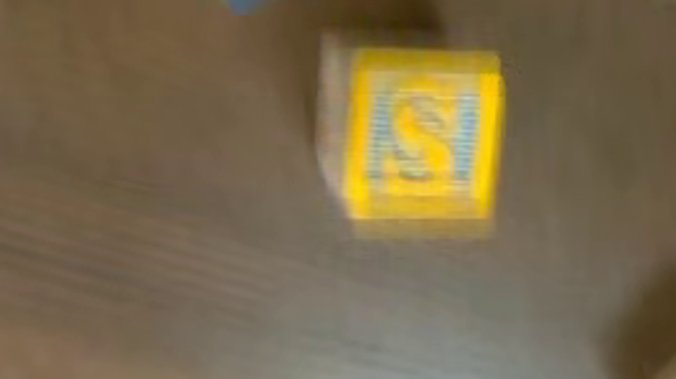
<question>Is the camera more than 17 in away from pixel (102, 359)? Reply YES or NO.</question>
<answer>NO</answer>
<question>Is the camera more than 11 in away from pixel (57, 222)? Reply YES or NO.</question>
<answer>NO</answer>
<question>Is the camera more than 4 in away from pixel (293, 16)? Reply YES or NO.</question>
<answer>YES</answer>
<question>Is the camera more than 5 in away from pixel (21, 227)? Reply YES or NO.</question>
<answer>YES</answer>
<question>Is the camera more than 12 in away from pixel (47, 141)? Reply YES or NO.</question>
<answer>NO</answer>
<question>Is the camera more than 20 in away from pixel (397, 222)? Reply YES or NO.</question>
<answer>NO</answer>
